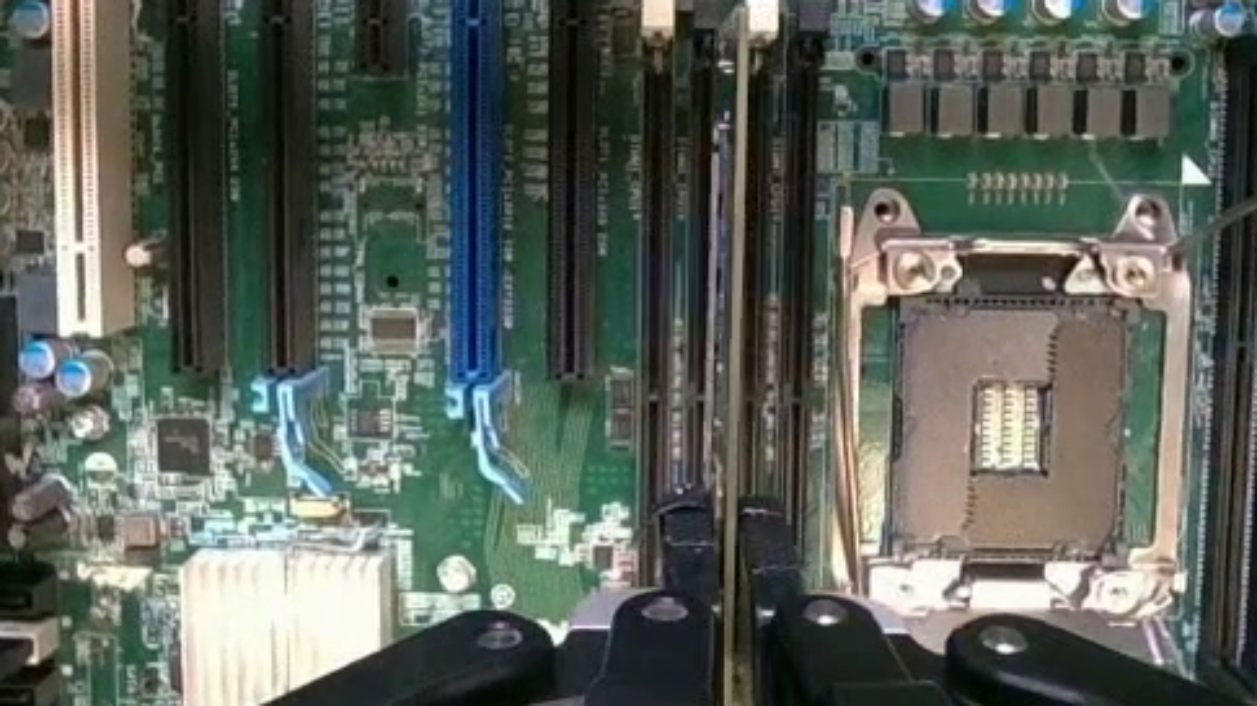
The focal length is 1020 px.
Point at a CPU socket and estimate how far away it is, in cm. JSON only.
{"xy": [1012, 420], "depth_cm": 21.9}
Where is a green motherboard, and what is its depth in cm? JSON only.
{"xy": [386, 446], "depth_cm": 22.4}
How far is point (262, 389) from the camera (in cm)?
21.0
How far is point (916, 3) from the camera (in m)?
0.209
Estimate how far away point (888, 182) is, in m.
0.218
